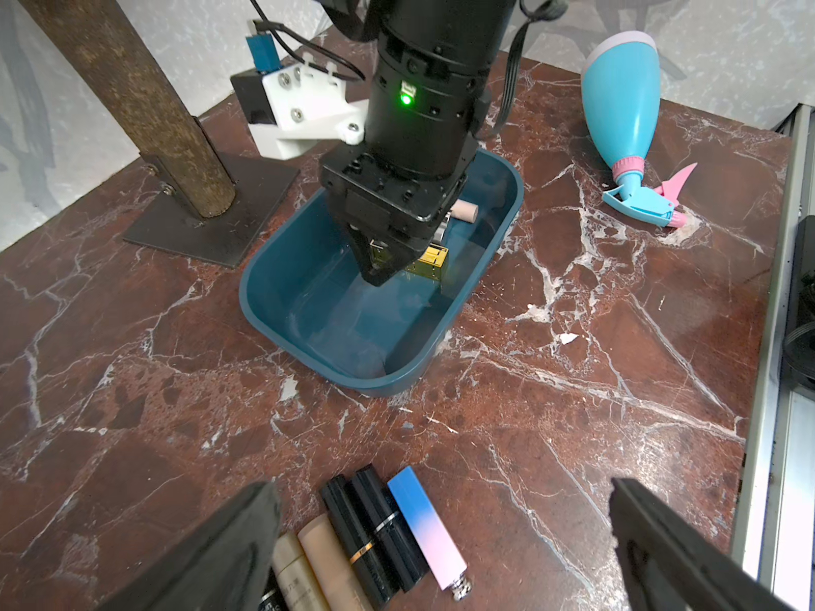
> The blue-to-pink lipstick stays put while the blue spray bottle is moved to it. Is that move closer to the camera or farther from the camera?
Closer
> Based on this camera view, which vertical direction (up or down) moves the gripper away from the blue spray bottle?
Down
> To move toward the blue-to-pink lipstick, should the gripper go up or down in the image?
Down
